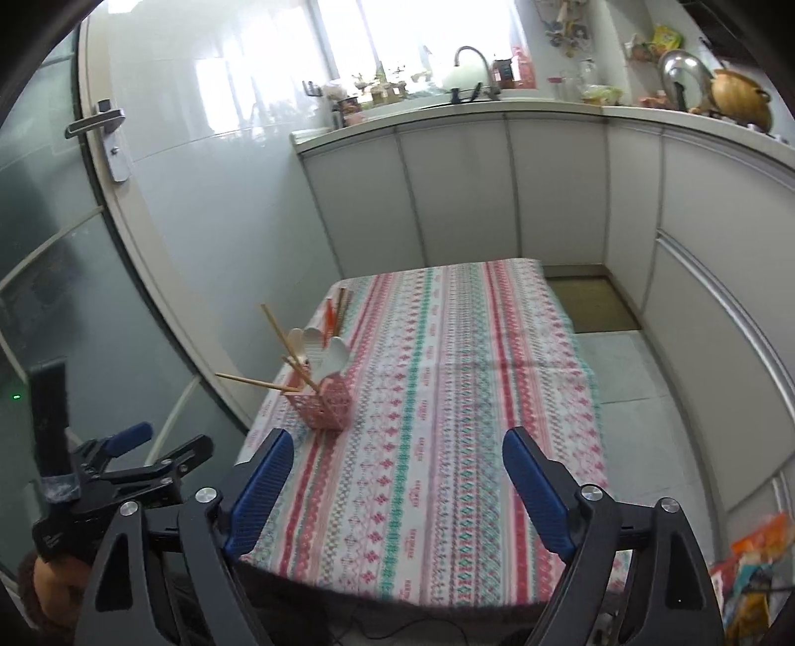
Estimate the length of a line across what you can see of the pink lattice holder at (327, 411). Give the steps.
Real size ≈ 9.2 cm
Opposite edges: (300, 417), (350, 397)
Apparent size = √((350 - 300)² + (417 - 397)²) = 54 px
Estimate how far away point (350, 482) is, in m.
0.420
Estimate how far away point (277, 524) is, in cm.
37.7
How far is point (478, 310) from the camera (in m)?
0.661
